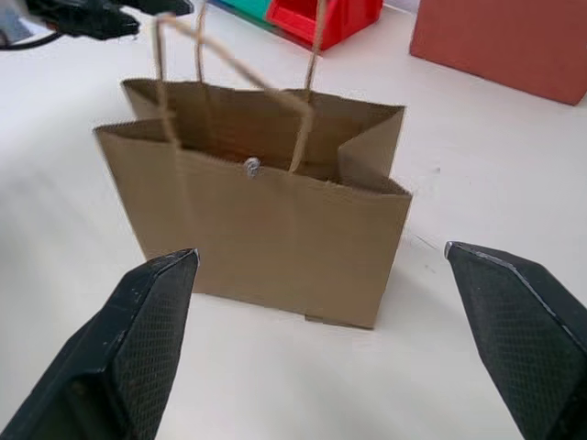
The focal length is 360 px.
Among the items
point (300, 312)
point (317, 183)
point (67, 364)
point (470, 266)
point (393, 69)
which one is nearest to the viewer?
point (67, 364)

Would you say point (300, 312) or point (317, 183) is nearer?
point (317, 183)

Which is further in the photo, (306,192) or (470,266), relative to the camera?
(306,192)

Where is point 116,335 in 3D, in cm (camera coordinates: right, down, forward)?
(-2.9, 2.0, 6.0)

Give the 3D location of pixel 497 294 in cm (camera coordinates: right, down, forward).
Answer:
(4.6, 1.6, 7.8)

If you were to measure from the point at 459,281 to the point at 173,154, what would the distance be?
0.524ft

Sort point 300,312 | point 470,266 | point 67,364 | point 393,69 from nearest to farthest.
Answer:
1. point 67,364
2. point 470,266
3. point 300,312
4. point 393,69

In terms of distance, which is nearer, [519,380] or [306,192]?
[519,380]

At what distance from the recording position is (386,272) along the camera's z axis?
22.3 cm

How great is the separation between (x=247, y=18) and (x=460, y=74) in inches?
14.70

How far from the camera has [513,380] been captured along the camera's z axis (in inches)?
2.86

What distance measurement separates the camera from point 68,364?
5.7 cm

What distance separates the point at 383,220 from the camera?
0.643ft

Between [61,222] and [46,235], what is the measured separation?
0.019 metres

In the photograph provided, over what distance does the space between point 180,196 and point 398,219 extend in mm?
129

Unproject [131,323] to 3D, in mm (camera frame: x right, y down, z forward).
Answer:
(-28, 18, 63)

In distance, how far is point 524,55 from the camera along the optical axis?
0.457 m

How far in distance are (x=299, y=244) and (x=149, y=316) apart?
15.8cm

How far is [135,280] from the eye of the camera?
2.91 inches

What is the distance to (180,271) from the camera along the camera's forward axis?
88mm

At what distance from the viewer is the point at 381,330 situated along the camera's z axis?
0.885ft

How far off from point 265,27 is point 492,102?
1.259 ft

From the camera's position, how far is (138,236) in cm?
26.2
